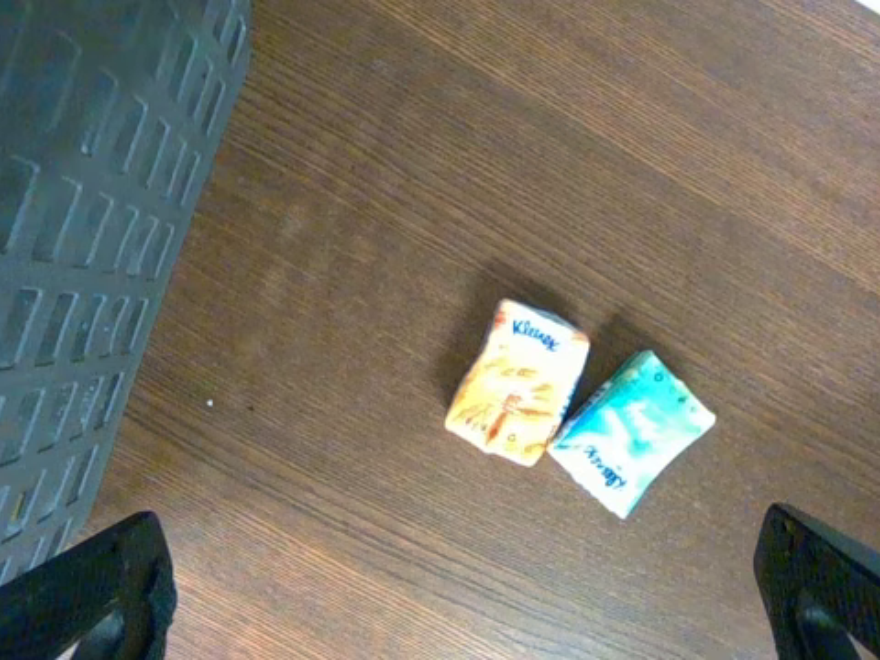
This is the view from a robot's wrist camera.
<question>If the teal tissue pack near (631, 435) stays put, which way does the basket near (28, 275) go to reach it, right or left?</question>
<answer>Right</answer>
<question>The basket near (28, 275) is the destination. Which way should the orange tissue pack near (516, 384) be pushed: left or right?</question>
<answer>Left</answer>
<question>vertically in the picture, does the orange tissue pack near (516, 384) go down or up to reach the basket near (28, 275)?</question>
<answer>Up</answer>
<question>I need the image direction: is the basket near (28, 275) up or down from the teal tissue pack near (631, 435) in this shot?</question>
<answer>Up</answer>
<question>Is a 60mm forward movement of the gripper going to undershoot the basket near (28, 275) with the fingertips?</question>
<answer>Yep</answer>
